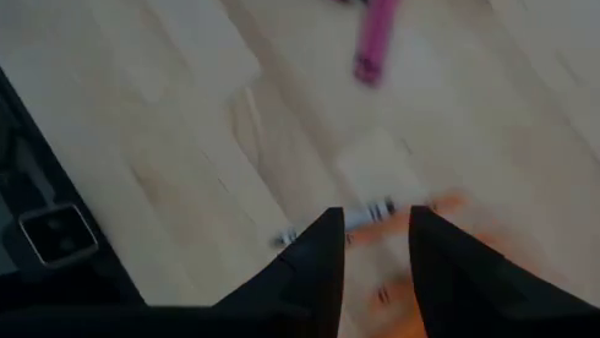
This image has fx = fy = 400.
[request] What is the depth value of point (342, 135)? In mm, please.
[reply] 261
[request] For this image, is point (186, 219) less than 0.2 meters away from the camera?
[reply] no
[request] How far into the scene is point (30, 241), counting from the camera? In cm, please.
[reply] 29.8
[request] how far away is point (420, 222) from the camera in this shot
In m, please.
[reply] 0.093
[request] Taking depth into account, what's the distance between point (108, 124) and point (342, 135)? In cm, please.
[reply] 19.0
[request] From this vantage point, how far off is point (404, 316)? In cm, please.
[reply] 26.3
